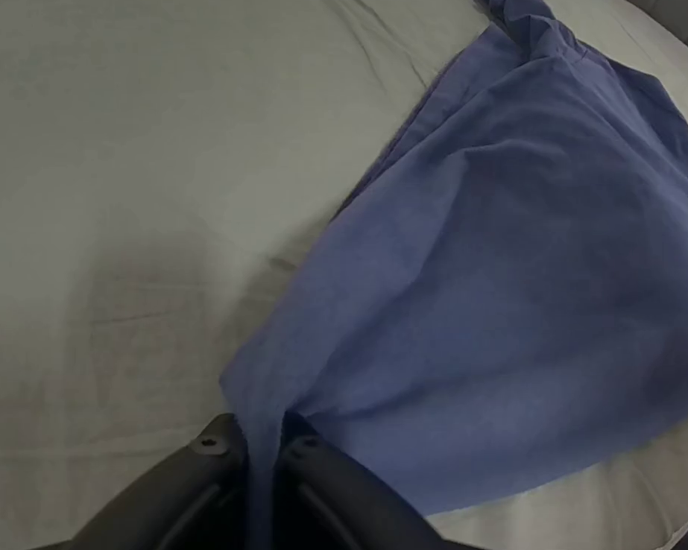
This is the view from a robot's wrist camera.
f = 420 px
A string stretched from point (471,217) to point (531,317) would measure 0.057 meters.
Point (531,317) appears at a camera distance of 0.195 meters.
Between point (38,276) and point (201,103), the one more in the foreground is point (38,276).
